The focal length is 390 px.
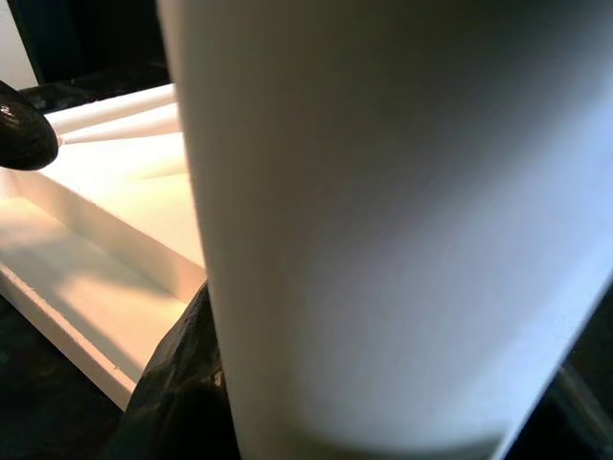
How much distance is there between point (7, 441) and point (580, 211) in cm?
20.4

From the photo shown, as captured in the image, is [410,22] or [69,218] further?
[69,218]

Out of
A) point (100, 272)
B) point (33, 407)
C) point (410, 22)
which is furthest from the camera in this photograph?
point (100, 272)

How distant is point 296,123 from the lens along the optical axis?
0.139ft

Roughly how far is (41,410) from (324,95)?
0.190 metres

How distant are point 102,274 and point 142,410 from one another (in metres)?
0.188

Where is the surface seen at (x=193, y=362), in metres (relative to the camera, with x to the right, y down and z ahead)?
(-0.018, 0.022, 0.061)

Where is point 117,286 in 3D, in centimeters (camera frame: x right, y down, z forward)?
(-10.6, 3.5, 21.5)

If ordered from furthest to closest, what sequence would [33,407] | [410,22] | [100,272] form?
1. [100,272]
2. [33,407]
3. [410,22]

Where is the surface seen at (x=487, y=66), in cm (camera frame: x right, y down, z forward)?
(1.8, -1.6, 3.9)

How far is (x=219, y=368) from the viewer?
0.200ft

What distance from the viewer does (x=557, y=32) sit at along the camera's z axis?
0.125ft

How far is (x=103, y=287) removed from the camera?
0.697 ft

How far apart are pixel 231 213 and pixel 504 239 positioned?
34 mm

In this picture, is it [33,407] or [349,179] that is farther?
[33,407]

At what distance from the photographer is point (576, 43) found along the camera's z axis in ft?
0.128

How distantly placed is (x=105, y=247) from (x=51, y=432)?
111mm

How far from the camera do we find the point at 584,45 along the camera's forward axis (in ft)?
0.129

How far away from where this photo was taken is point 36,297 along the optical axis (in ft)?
0.617

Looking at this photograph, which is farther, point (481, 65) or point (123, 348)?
point (123, 348)

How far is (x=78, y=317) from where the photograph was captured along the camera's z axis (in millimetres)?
192

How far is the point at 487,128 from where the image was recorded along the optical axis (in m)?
0.041

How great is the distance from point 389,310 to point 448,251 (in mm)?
11
